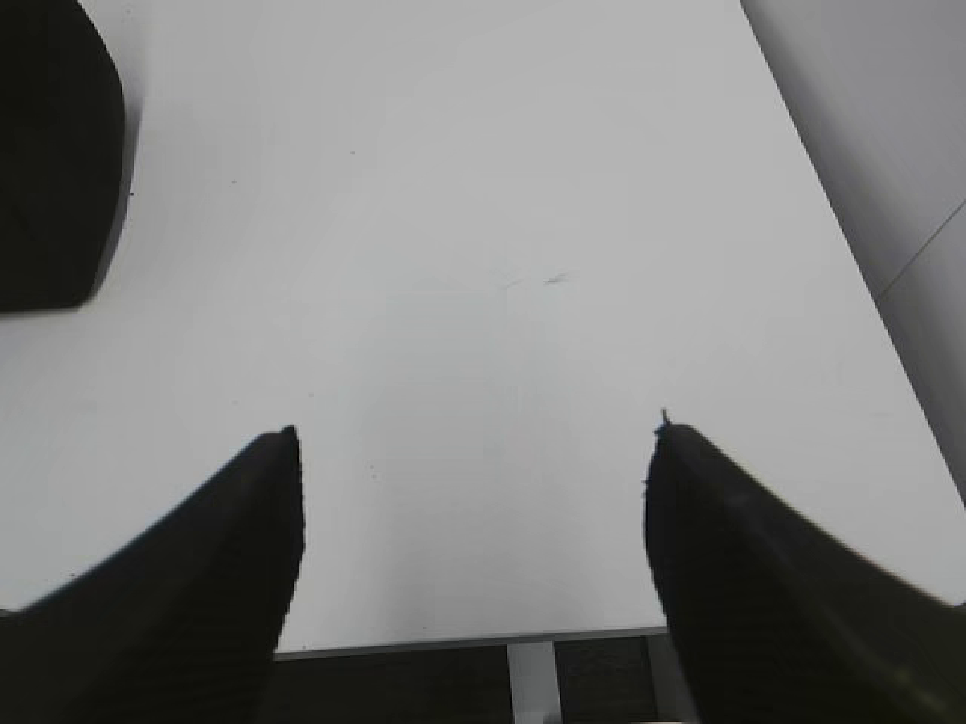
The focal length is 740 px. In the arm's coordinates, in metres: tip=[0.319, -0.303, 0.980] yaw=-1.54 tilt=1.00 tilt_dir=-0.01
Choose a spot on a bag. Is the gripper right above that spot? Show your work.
Bag: pixel (53, 168)
Spot straight below the gripper: (440, 680)
Error right in the picture ~ -0.179 m
Error up in the picture ~ 0.207 m
Picture right, in the arm's axes = (cos(yaw), sin(yaw)) = (cos(-1.54), sin(-1.54)) = (0.031, -1.000)
Picture up, in the arm's axes = (-sin(yaw), cos(yaw)) = (1.000, 0.031)
Move = error right * picture right + error up * picture up = -0.179 * (0.031, -1.000) + 0.207 * (1.000, 0.031) = (0.201, 0.185) m
New position = tip + move = (0.319, -0.303) + (0.201, 0.185) = (0.520, -0.118) m
Distance to move = sqrt(0.201**2 + 0.185**2) = 0.273 m
Lined up (within 0.02 m)? 0.273 >= 0.02, so no
